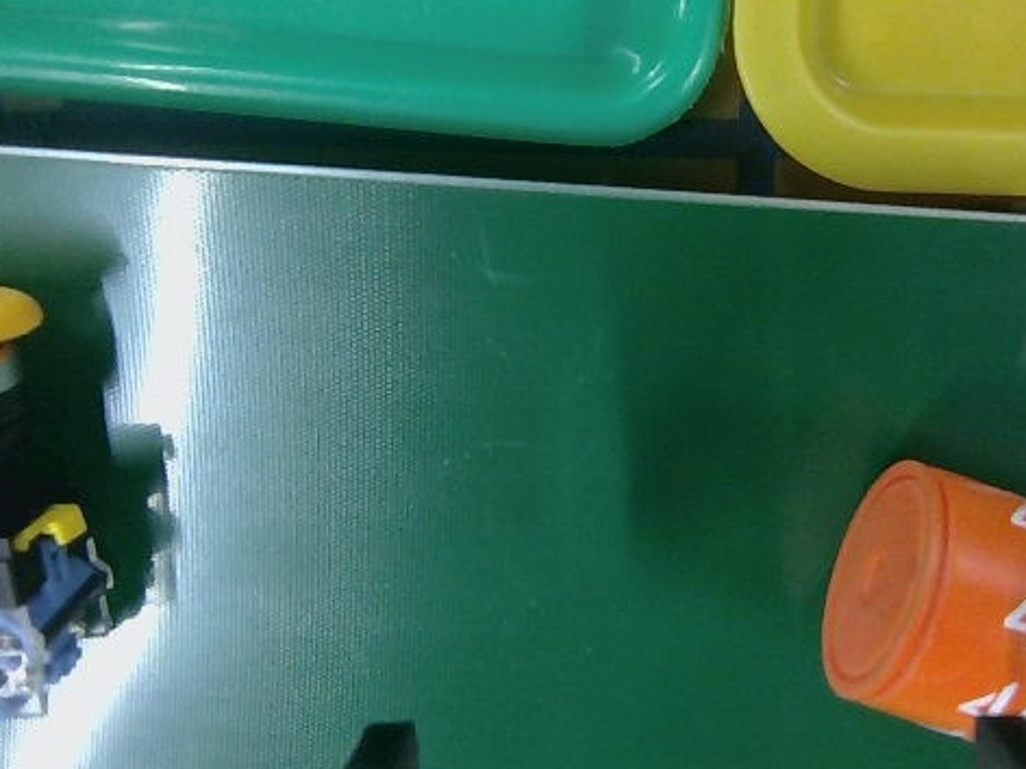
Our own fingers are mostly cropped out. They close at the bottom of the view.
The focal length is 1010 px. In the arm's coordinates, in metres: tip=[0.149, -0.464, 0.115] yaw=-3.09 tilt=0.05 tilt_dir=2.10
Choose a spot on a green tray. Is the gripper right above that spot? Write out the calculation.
Green tray: at (488, 1)
Spot straight below the gripper: (667, 628)
Error right in the image: about -0.037 m
Error up in the image: about 0.138 m
Image right, in the arm's axes = (cos(yaw), sin(yaw)) = (cos(-3.09), sin(-3.09)) = (-0.999, -0.052)
Image up, in the arm's axes = (-sin(yaw), cos(yaw)) = (0.052, -0.999)
Move = error right * image right + error up * image up = -0.037 * (-0.999, -0.052) + 0.138 * (0.052, -0.999) = (0.044, -0.136) m
Target = tip + move = (0.149, -0.464) + (0.044, -0.136) = (0.193, -0.600) m
Distance to move = sqrt(0.044^2 + (-0.136)^2) = 0.143 m
Lined up (within 0.02 m)? 0.143 >= 0.02, so no
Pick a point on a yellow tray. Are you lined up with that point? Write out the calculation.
Yellow tray: at (966, 29)
Spot straight below the gripper: (667, 628)
Error right in the image: about 0.081 m
Error up in the image: about 0.129 m
Image right, in the arm's axes = (cos(yaw), sin(yaw)) = (cos(-3.09), sin(-3.09)) = (-0.999, -0.052)
Image up, in the arm's axes = (-sin(yaw), cos(yaw)) = (0.052, -0.999)
Move = error right * image right + error up * image up = 0.081 * (-0.999, -0.052) + 0.129 * (0.052, -0.999) = (-0.074, -0.133) m
Target = tip + move = (0.149, -0.464) + (-0.074, -0.133) = (0.075, -0.597) m
Distance to move = sqrt((-0.074)^2 + (-0.133)^2) = 0.152 m
Lined up (within 0.02 m)? 0.152 >= 0.02, so no
